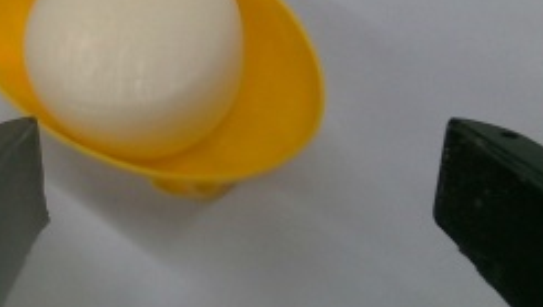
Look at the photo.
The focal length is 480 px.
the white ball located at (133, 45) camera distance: 12.3 centimetres
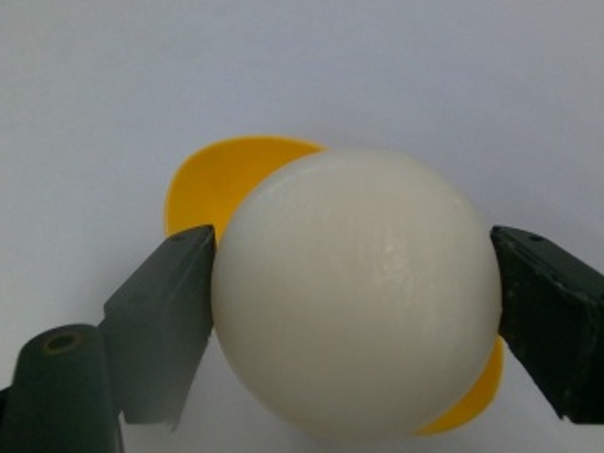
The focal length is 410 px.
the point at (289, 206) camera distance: 8.0 centimetres
